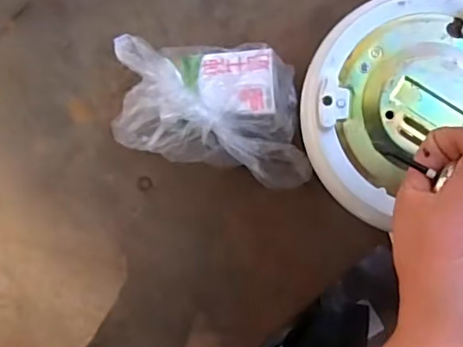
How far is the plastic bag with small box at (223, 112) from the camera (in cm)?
54.4
